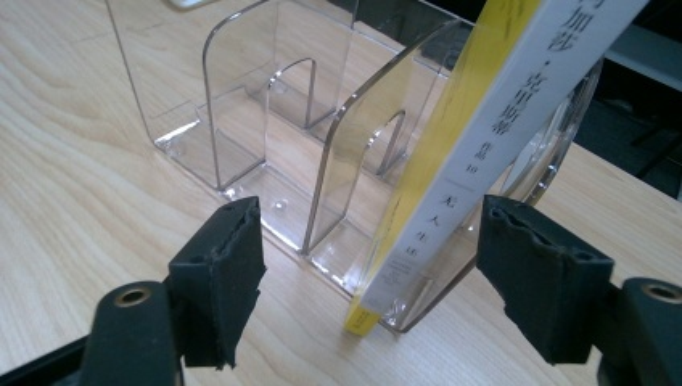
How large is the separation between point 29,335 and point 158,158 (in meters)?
0.137

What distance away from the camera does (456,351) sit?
21.5 cm

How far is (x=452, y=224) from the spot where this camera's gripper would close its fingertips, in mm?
30

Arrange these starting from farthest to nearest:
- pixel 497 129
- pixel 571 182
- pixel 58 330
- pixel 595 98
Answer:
pixel 595 98 → pixel 571 182 → pixel 58 330 → pixel 497 129

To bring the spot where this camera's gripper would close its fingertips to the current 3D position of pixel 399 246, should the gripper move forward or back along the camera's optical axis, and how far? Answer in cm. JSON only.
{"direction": "forward", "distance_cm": 2.8}

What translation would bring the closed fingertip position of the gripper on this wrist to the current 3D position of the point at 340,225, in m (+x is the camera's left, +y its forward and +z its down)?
(0.009, 0.147, 0.018)

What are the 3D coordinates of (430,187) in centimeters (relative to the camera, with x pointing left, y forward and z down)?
(-3.0, 11.8, -0.2)

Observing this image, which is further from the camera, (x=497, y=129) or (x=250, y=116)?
(x=250, y=116)

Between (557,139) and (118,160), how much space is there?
0.283 meters

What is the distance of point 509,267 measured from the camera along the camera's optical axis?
8.1 cm

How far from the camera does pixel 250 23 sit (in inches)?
7.75

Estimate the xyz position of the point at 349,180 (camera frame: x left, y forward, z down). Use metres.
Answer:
(-0.006, 0.218, -0.007)

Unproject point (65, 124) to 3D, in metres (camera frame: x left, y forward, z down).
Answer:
(0.221, 0.278, -0.055)

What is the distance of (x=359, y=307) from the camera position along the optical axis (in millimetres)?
185

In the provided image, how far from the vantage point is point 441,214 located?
0.120 meters

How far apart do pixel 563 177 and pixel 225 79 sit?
1.040 feet

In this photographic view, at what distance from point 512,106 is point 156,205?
23.5 cm

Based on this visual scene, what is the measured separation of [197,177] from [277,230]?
0.255 feet

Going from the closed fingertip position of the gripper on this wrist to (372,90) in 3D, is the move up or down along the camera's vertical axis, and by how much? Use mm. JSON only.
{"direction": "up", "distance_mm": 56}

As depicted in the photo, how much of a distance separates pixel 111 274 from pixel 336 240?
0.143 m

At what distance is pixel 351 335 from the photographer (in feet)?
0.695

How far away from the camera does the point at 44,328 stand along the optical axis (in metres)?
0.187

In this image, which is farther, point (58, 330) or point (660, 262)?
point (660, 262)

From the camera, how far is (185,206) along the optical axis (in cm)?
24.9

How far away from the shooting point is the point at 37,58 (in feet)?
1.057

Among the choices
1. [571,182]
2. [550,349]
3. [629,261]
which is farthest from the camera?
[571,182]

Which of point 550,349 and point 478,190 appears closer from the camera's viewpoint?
point 550,349
